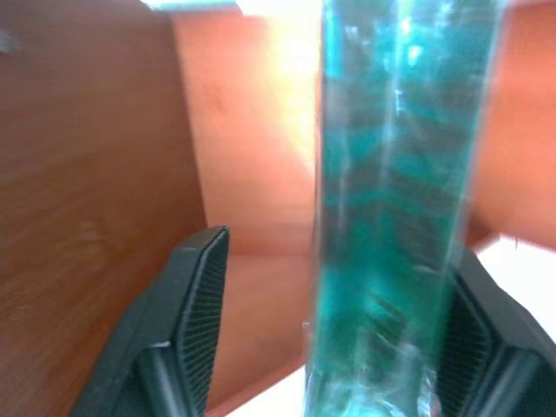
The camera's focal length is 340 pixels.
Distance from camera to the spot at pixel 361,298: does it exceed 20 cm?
No.
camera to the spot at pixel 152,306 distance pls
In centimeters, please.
About 7 cm.
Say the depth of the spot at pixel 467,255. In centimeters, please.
I'd estimate 8 cm.
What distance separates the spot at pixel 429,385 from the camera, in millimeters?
Depth: 71 mm.
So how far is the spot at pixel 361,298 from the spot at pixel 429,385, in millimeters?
It comes to 24 mm.
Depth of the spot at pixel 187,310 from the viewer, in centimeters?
The spot at pixel 187,310 sits about 7 cm away.
